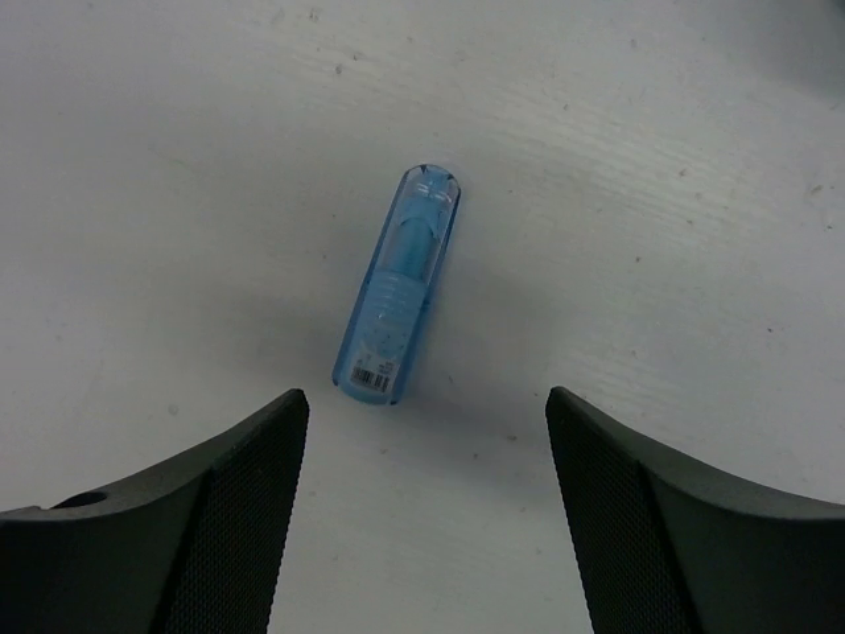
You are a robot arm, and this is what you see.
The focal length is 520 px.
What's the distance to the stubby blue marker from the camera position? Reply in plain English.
From the viewpoint of this photo, the stubby blue marker is 173 mm away.
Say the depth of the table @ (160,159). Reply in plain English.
The table lies at roughly 179 mm from the camera.
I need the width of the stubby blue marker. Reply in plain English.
Measured across, the stubby blue marker comes to 24 mm.
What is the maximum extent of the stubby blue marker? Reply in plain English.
A ruler laid along the stubby blue marker would read about 83 mm.
